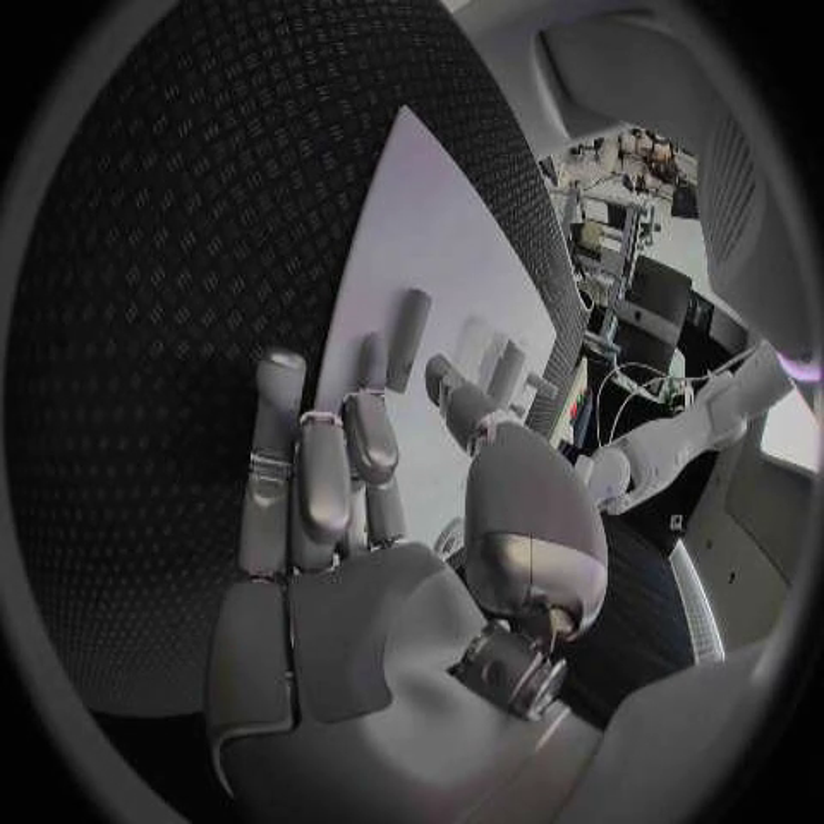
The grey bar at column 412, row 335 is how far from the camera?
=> 12.8 centimetres
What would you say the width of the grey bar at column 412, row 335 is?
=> 1.9 centimetres
